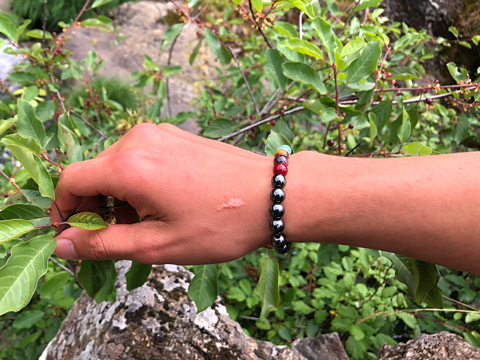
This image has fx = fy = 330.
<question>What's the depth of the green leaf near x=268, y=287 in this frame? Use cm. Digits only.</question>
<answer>22.1</answer>
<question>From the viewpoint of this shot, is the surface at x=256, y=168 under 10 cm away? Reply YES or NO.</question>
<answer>NO</answer>
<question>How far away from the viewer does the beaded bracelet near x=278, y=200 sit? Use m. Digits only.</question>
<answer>0.203</answer>
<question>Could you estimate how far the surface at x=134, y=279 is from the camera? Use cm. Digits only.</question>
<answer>25.0</answer>
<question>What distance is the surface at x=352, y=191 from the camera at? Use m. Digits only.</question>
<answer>0.197</answer>
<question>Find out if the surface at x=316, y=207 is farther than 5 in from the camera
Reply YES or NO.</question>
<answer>YES</answer>
